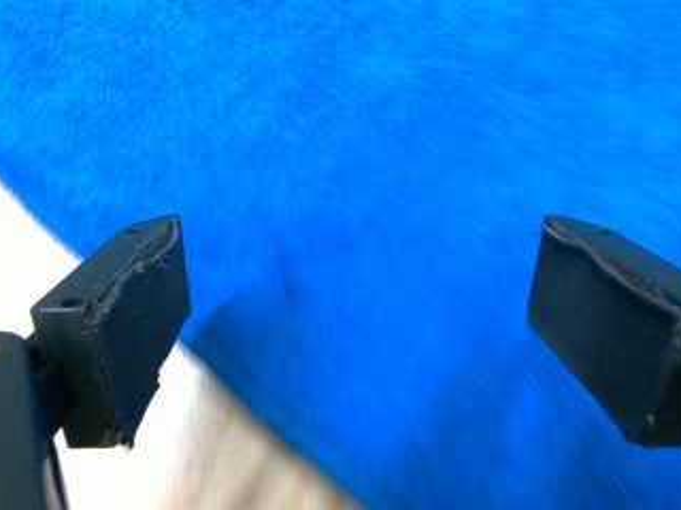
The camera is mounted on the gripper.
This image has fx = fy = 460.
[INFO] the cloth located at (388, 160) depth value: 15.3 cm
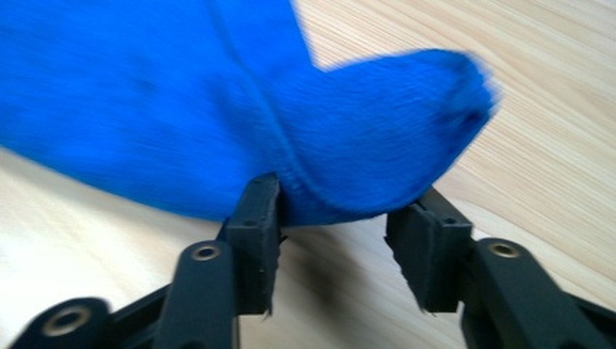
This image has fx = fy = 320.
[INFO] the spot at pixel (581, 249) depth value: 13.9 cm
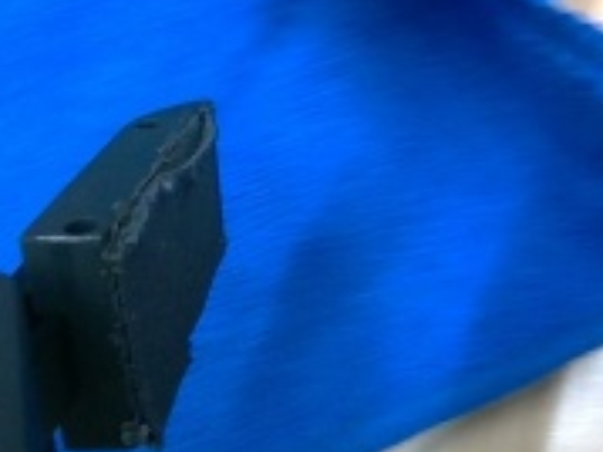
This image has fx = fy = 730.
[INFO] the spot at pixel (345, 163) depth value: 13.7 cm
